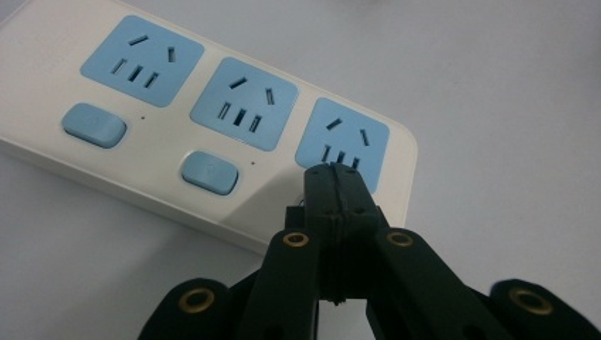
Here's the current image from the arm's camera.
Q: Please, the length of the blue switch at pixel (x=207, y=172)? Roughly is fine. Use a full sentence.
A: Judging from the image, the blue switch at pixel (x=207, y=172) is about 19 mm long.
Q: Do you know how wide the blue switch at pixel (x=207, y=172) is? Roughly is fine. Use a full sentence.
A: The real-world width of the blue switch at pixel (x=207, y=172) is close to 12 mm.
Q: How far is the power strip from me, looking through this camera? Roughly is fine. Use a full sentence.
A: The range from the camera to the power strip is 110 mm.
